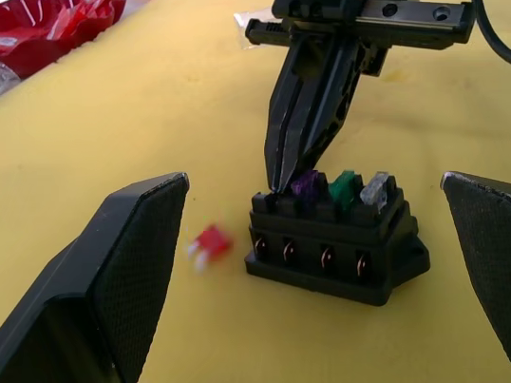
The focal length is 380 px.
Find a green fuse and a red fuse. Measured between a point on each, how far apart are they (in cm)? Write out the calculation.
Green fuse: at (341, 188), depth ≈ 15.6 cm
Red fuse: at (213, 242), depth ≈ 18.3 cm
Gap in the image plane ≈ 6.5 cm
Depth gap = 18.3 - 15.6 = 2.7 cm
Distance = √(gap in the image plane² + depth gap²) = √(6.5² + 2.7²) = 7.0 cm
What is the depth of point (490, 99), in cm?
24.0
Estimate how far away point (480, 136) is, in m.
0.214
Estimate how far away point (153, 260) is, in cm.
7.6
